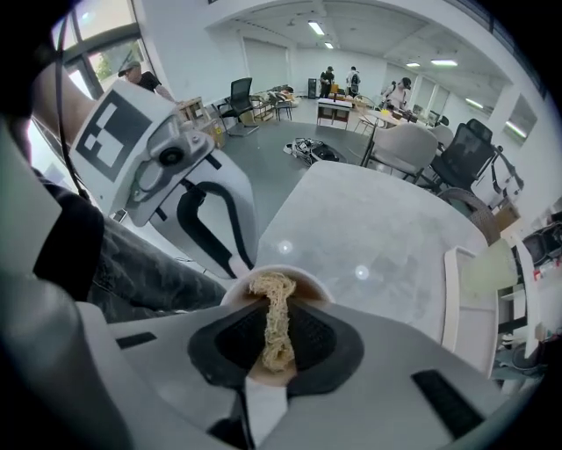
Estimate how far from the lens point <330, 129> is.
The depth is 194.9 cm.
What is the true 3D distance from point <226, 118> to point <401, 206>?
The distance is about 297.6 cm.
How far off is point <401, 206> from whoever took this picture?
It's 22.1 cm away.
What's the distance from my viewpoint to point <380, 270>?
Looks like 16.8 cm.
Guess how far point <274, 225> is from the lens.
I'd estimate 22.2 cm.
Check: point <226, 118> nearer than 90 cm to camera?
no
